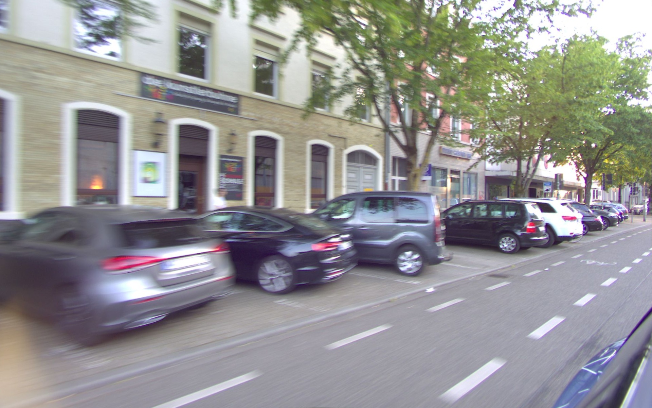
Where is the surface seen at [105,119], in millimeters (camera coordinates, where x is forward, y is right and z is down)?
(8721, -5585, -2004)

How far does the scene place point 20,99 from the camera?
24.9 feet

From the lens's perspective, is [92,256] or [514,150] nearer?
[92,256]

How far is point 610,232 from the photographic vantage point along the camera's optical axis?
57.7 ft

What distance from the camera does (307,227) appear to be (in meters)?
5.63

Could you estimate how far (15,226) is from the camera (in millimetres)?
4626

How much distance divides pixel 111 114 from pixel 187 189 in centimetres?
391

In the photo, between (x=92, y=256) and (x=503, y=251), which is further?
(x=503, y=251)

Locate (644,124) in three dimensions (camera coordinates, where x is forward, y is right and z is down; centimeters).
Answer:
(1815, 1737, -389)

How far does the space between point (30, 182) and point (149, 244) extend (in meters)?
6.34

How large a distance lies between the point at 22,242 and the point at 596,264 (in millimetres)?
11697

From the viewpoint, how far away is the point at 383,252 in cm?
739

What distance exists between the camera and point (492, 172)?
22777 mm

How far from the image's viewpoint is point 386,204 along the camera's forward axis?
7523 mm

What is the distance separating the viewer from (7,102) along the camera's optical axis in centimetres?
754

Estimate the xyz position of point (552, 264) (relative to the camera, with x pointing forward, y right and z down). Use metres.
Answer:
(8.77, 6.00, 1.61)

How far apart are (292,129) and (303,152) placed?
917 mm

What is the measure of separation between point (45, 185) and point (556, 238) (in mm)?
15458

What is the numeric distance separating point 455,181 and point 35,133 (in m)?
19.5

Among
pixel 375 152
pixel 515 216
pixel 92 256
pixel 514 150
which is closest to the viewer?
pixel 92 256

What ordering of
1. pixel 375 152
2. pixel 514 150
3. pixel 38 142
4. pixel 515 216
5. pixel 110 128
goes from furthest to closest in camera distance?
pixel 514 150 → pixel 375 152 → pixel 515 216 → pixel 110 128 → pixel 38 142

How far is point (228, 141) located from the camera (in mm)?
10837

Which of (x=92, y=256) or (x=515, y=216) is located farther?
(x=515, y=216)
